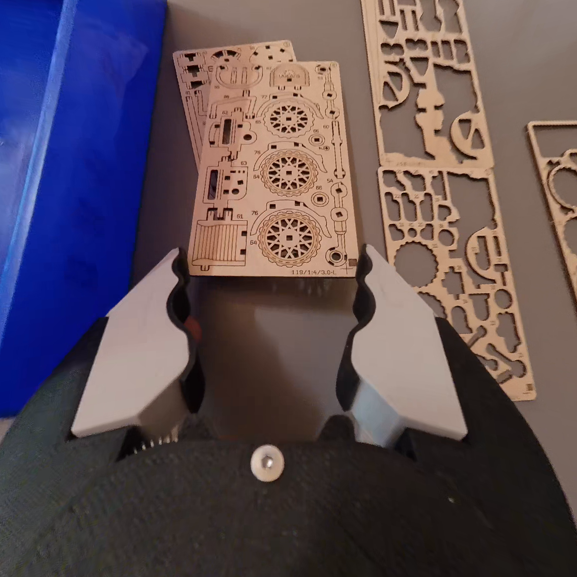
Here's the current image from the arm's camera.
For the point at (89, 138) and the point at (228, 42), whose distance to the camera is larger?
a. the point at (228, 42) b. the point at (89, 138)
a
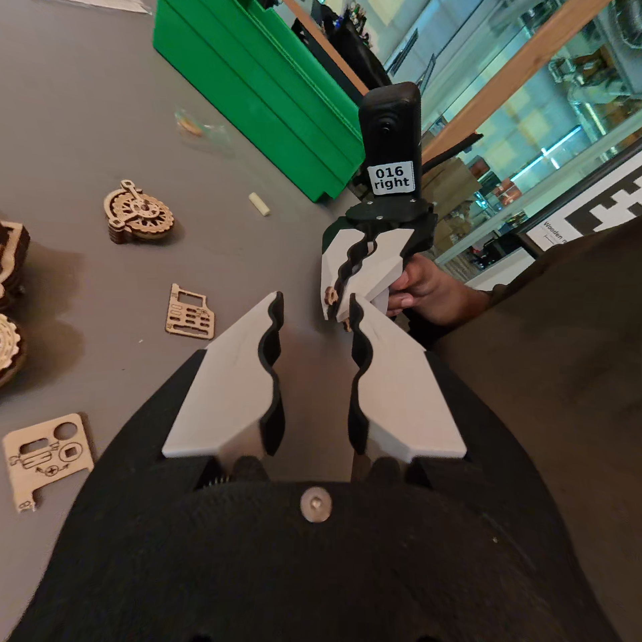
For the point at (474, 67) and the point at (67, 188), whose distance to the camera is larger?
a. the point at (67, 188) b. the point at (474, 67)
b
